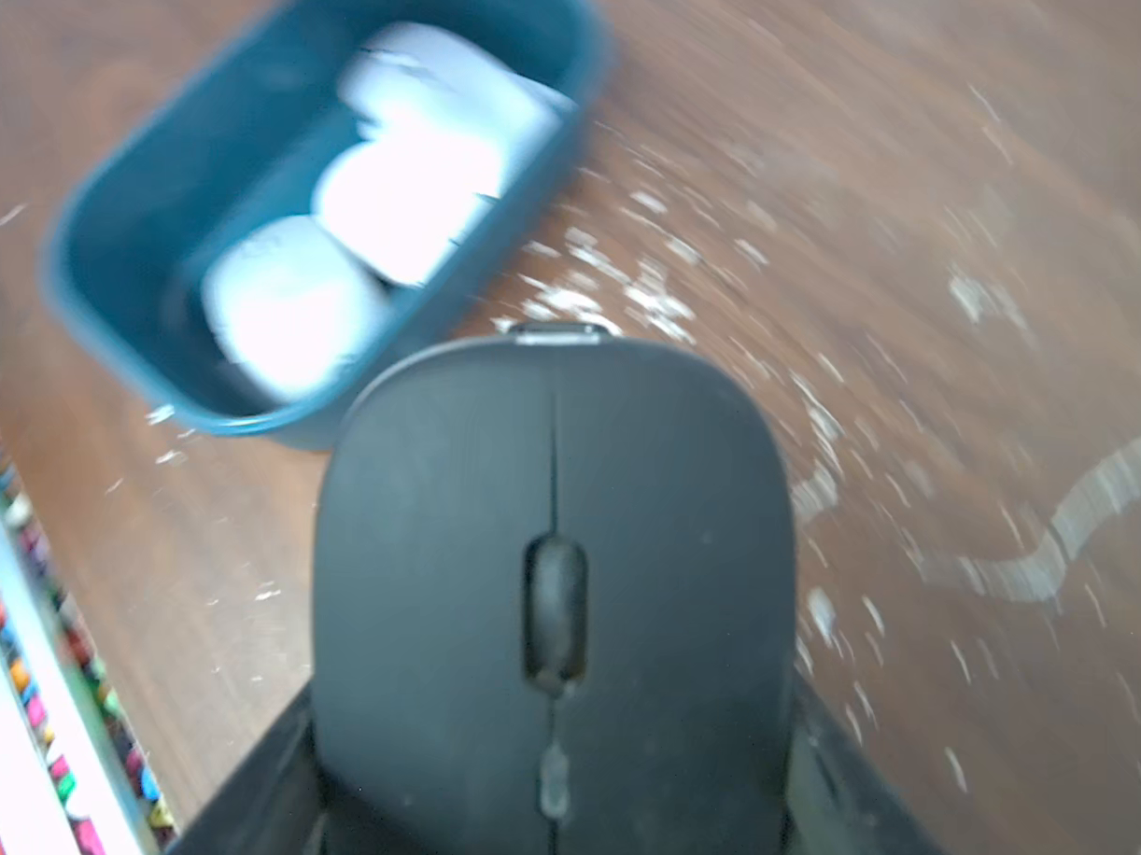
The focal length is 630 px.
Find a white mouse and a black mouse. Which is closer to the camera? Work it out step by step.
White mouse: pixel (293, 301), depth ~ 26.6 cm
Black mouse: pixel (555, 682), depth ~ 6.8 cm
Comparison: 6.8 < 26.6
Answer: black mouse
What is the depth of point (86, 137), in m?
0.378
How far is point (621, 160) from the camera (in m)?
0.334
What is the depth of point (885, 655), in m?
0.232
